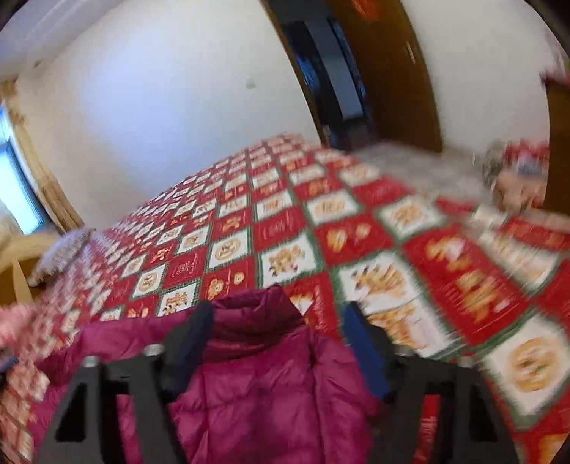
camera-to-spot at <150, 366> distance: 5.9 cm
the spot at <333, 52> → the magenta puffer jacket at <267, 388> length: 372.0 cm
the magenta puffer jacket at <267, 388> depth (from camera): 16.2 cm
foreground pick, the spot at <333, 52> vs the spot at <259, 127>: The spot at <259, 127>
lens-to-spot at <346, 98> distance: 296.2 cm
